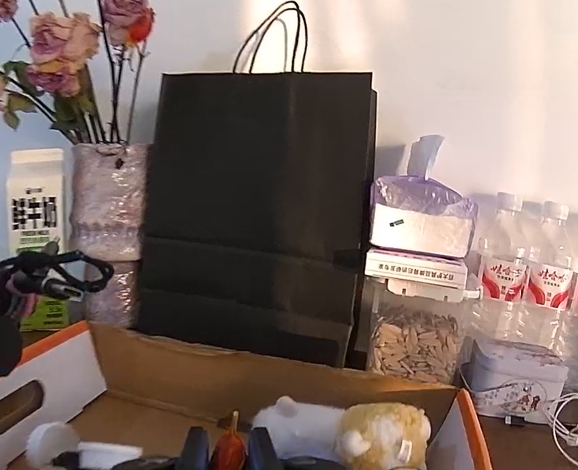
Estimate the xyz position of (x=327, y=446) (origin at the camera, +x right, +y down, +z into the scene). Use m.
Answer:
(0.027, 0.134, 0.284)

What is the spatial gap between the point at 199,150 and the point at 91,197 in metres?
0.148

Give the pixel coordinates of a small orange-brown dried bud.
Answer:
[227,457]

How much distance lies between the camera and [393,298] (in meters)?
0.476

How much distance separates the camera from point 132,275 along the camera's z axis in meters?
0.583

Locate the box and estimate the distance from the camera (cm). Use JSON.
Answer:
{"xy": [60, 377], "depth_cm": 34.2}

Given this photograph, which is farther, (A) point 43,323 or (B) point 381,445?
(A) point 43,323

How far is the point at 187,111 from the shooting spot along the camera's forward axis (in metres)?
0.530

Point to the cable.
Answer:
(34, 281)

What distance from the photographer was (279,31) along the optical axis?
0.592 meters

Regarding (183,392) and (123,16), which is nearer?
(183,392)

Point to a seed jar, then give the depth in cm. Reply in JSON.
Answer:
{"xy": [418, 339], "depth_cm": 47.1}

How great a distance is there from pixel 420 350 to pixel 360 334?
0.071 metres

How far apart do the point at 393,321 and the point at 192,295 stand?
231 millimetres

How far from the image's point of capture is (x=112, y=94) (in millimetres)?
513

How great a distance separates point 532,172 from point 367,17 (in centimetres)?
28.0

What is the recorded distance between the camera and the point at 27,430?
29.2 centimetres

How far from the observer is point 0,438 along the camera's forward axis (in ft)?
0.868

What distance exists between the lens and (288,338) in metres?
0.512

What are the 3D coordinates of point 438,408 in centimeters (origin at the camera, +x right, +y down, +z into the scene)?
(11.8, 12.8, 33.7)
